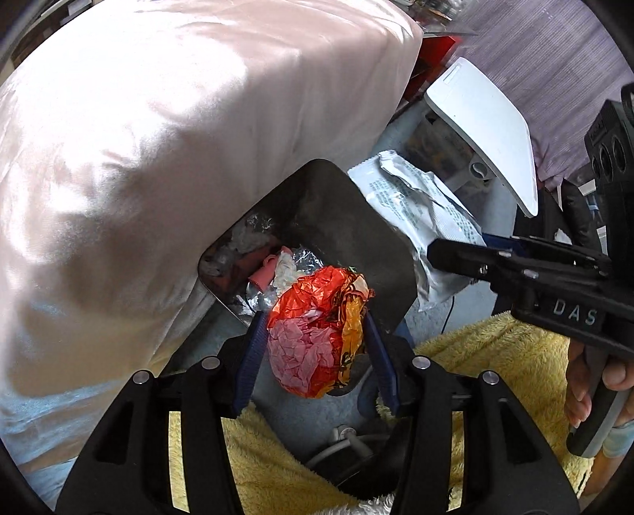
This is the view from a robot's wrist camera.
From the camera, how far is the pink satin cloth near (178, 118)? Answer in inches. Answer in JSON.
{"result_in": 3}
What's the range from the camera to the dark trash bin near (349, 234)? Answer in inches. Answer in JSON.
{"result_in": 14}
Compared to pixel (439, 427), how much farther from the lens is pixel (443, 75)? Answer in inches. Answer in JSON.
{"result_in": 14}
Are the camera and pixel (180, 177) separated by more than 6 inches? Answer in JSON.
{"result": false}
what is distance between the yellow fluffy rug near (495, 364) and the dark trash bin near (349, 234)
Answer in inches. Answer in JSON.
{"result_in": 10}
